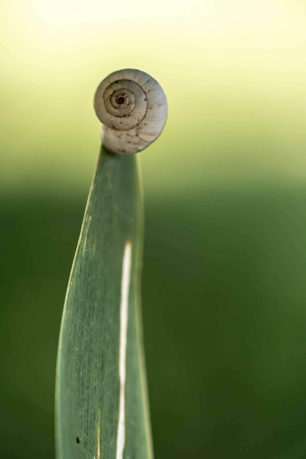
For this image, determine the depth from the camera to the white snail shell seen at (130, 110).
8.0cm
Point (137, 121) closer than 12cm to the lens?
yes
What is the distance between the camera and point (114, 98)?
7.9cm
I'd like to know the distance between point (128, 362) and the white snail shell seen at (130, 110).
4.2cm
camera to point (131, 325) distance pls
7.5cm
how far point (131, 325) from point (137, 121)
3.6cm
